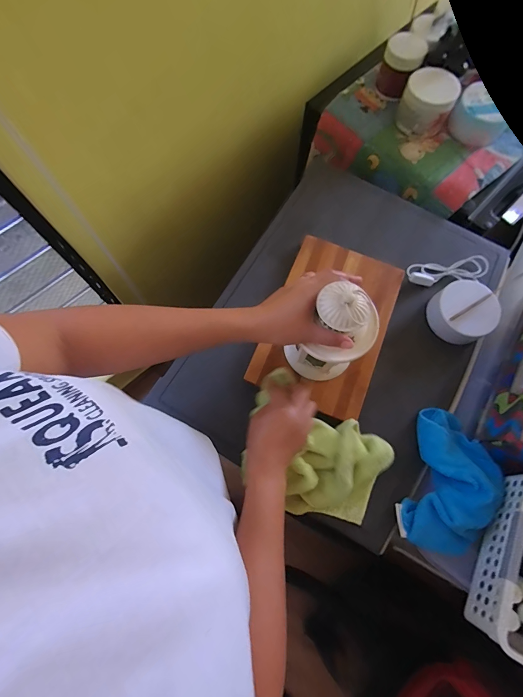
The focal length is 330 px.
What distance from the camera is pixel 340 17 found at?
27.92 inches

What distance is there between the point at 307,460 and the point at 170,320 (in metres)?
0.267

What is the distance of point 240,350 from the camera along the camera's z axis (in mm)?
527

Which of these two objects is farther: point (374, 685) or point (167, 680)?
point (374, 685)

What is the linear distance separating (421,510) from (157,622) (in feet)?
1.281

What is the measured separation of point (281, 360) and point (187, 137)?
0.580 metres

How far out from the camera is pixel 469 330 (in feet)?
1.657

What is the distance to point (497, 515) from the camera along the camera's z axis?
0.448 metres

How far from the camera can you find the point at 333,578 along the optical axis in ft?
3.868

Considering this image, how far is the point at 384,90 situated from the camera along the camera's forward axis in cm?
66.3

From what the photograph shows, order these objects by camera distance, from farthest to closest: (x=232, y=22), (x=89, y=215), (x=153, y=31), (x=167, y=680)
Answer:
(x=89, y=215) > (x=232, y=22) > (x=153, y=31) > (x=167, y=680)

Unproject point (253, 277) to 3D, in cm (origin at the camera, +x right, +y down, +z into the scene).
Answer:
(-1.3, -12.5, 58.6)

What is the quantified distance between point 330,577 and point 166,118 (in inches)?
56.77

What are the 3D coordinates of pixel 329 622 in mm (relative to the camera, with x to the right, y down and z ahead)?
(231, 927, 1127)

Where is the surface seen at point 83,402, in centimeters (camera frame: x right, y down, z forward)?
(-11.7, 3.6, 22.0)

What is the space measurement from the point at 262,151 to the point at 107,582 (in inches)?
37.81

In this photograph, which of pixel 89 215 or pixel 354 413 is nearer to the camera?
pixel 354 413

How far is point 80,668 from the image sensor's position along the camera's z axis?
0.136m

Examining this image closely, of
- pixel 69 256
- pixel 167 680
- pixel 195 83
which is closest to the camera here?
pixel 167 680

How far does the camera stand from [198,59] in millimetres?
605

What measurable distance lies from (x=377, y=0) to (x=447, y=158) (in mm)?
424

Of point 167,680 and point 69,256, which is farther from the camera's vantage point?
point 69,256

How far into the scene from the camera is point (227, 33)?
0.590 metres
